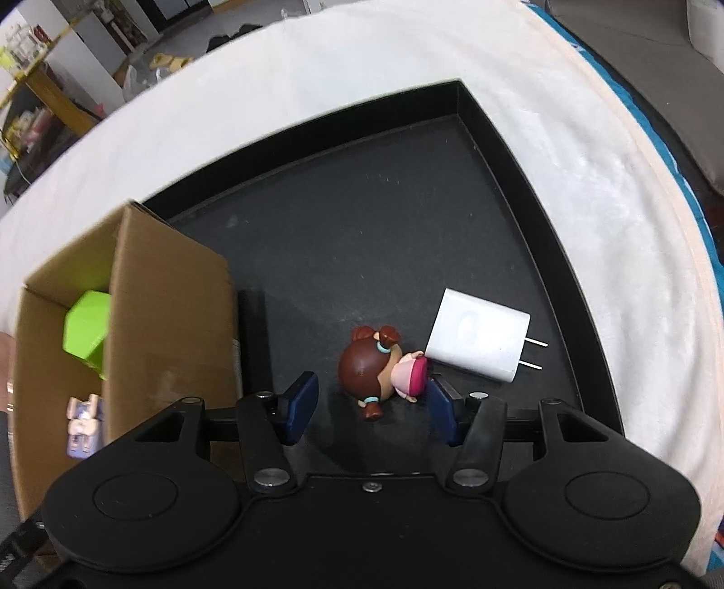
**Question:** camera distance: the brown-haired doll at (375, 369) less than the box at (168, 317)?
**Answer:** No

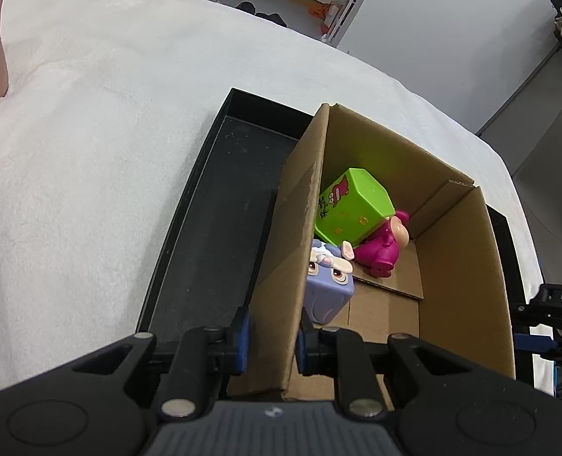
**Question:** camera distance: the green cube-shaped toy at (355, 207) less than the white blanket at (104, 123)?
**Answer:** Yes

